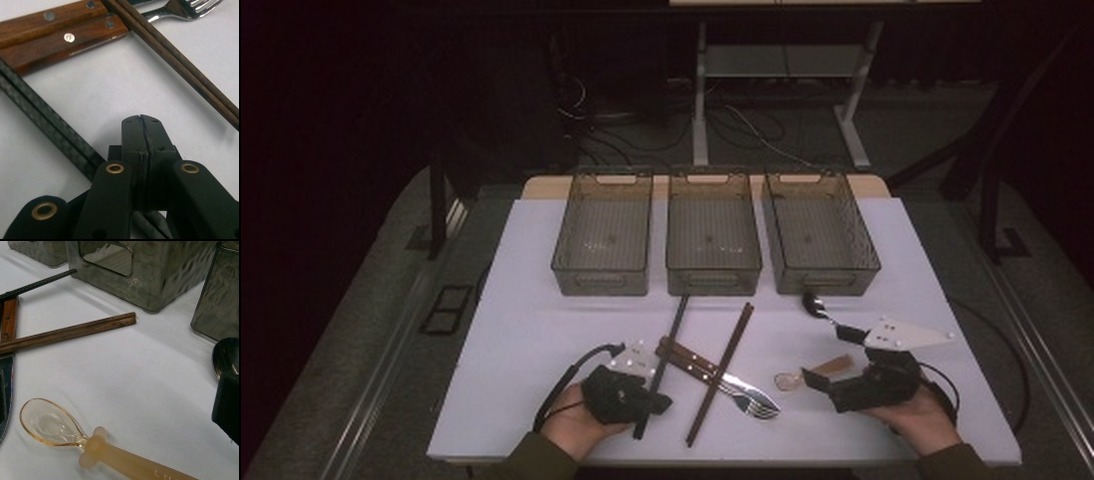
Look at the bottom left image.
**Let me know the depth of the metal spoon seen at (236,358). Answer in centimetres. Answer in JSON.**
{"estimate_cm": 17.7}

**I want to know how far the amber plastic spoon seen at (75,435) is from the camera. Answer in centimetres. Answer in JSON.**
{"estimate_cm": 14.5}

**What is the distance between the camera and the spot at pixel (227,356)? Answer in centimetres. Answer in JSON.**
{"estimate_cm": 17.9}

**When you look at this photo, can you tell me which of the two, the spot at pixel (89,358) or the spot at pixel (136,412), is positioned farther away from the camera that took it? Answer in JSON.**
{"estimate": "spot at pixel (89,358)"}

**Kindly provide the distance between the metal spoon seen at (236,358) and the amber plastic spoon seen at (75,435). Answer in centimetres. Answer in JSON.**
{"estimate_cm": 13.3}

**How far is the spot at pixel (61,332) from me, looking through this camera? Answer in centimetres. Answer in JSON.**
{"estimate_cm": 20.5}

